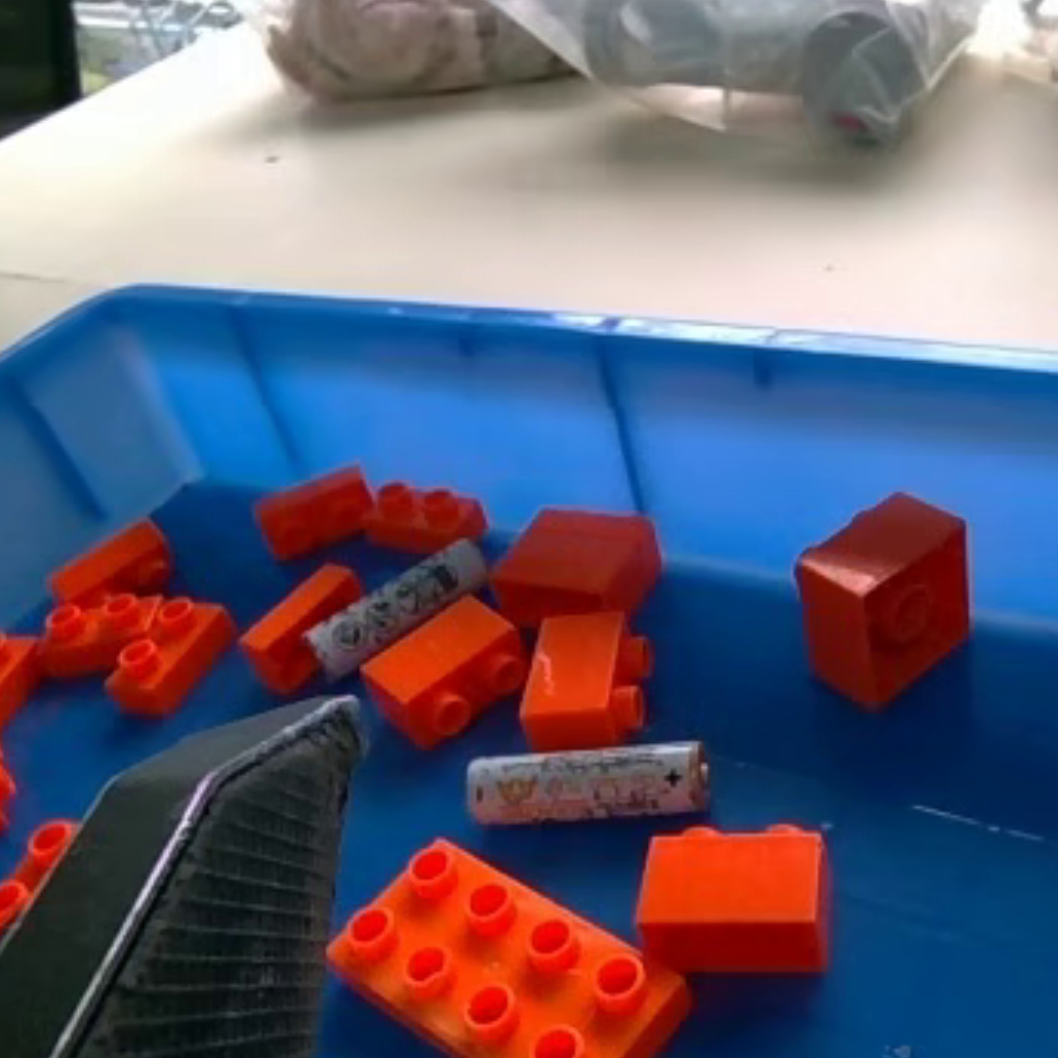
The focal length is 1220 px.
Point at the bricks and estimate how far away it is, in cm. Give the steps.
Pixel: (512, 985)
Edges: (453, 1056), (562, 907)
Apparent span = √((562 − 453)² + (1056 − 907)²) = 185 px
Physical span ≈ 2.9 cm
Depth = focal length × physical span / apparent span = 1220 × 2.9 / 185 = 19.1 cm
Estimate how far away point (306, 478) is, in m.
0.340
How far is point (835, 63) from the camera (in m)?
0.452
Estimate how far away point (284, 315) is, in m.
0.300
